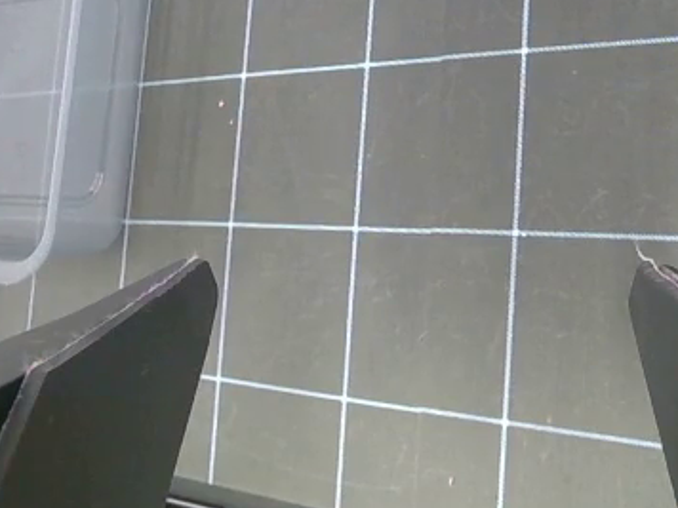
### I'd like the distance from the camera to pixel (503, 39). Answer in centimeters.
43.4 cm

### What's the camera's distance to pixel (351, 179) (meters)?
0.489 m

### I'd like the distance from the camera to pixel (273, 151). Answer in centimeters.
52.5 cm

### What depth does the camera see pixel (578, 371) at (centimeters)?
40.1 cm

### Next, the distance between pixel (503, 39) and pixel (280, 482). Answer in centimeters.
31.8 cm

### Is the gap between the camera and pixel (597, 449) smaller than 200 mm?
No

